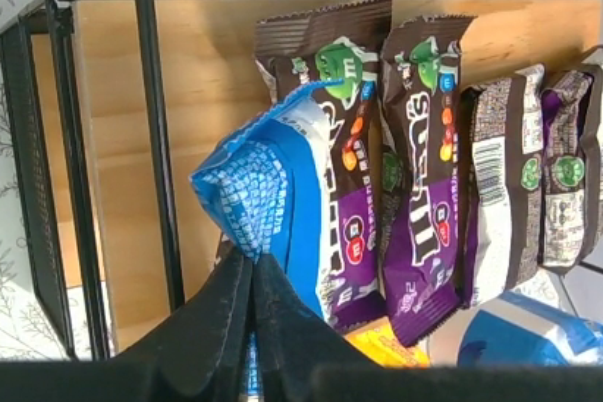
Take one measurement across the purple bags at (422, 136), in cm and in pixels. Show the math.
Actual span ≈ 13.6 cm
Edge pixels: (414, 344), (428, 19)
Apparent span = √((428 − 414)² + (344 − 19)²) = 325 px
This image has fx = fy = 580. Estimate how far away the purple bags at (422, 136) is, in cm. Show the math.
Distance = focal length × actual span / apparent span = 580 × 13.6 / 325 = 24.3 cm
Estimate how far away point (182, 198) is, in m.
0.211
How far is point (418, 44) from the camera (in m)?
0.228
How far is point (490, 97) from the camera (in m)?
0.258
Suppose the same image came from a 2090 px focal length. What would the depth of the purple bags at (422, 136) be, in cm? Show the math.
Distance = focal length × actual span / apparent span = 2090 × 13.6 / 325 = 87.5 cm
